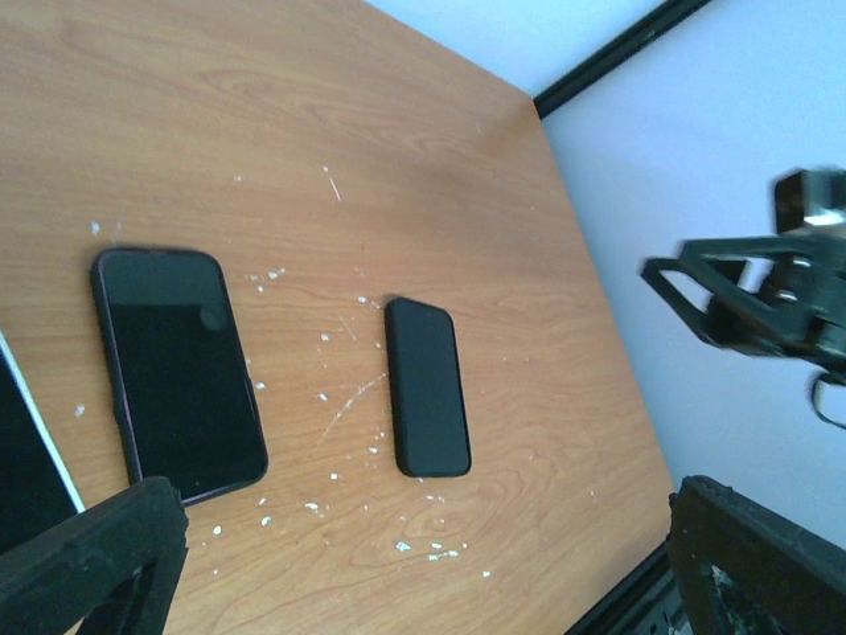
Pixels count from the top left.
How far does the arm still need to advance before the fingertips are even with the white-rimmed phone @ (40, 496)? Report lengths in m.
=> 0.103 meters.
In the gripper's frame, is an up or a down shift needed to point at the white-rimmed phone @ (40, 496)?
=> Down.
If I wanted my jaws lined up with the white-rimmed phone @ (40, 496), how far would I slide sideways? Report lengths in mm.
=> Left: 174 millimeters.
